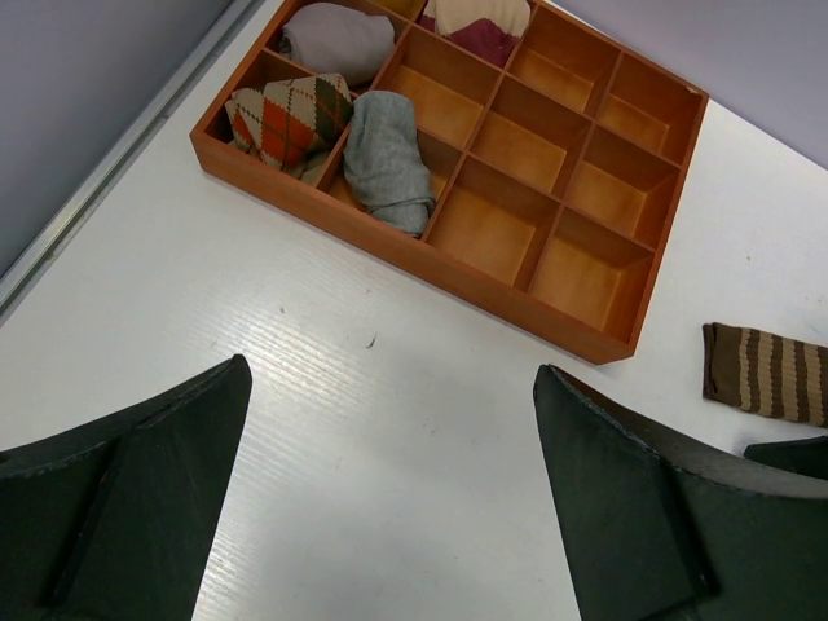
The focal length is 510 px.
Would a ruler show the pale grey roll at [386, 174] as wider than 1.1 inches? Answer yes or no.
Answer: Yes
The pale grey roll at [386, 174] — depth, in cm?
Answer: Approximately 35.8 centimeters.
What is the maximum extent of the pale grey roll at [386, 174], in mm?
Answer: My estimate is 96 millimeters.
